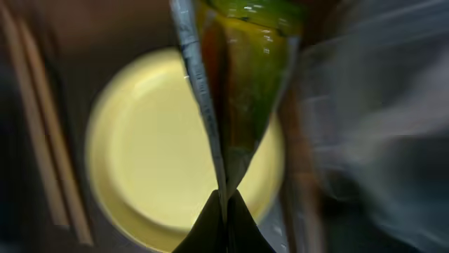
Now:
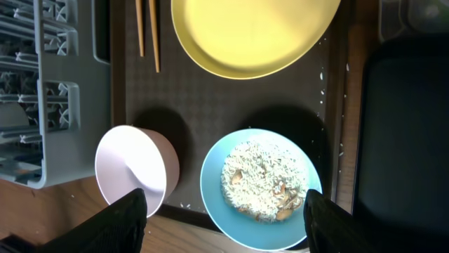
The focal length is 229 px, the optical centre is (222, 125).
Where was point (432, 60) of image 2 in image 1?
[374, 203]
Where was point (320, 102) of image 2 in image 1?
out of view
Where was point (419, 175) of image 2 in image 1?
out of view
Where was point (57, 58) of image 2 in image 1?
out of view
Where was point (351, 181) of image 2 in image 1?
out of view
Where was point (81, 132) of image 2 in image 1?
out of view
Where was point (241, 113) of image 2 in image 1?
out of view
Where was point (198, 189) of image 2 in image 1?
out of view
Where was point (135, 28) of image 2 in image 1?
[45, 190]
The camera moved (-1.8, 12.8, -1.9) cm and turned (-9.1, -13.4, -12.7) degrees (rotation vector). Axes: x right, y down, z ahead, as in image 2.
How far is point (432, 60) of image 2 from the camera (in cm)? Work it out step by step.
In image 1: (374, 203)
Lens distortion: small
With the camera's turn undone = (374, 203) rotated by (9.1, 13.4, 12.7) degrees = (432, 217)
Parallax in y = 217 - 60 = 157 px
Pixels from centre = 217 - 125 = 92 px
Depth = (focal length * move down - pixels from centre * move ahead) / parallax = (229 * 12.8 - 92 * (-1.9)) / 157 = (2931.2 - (-174.8)) / 157 = 3106 / 157 = 19.8 cm
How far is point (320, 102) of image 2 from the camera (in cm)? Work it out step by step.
In image 1: out of view, so can't triangulate
Depth by eye: about 23.2 cm
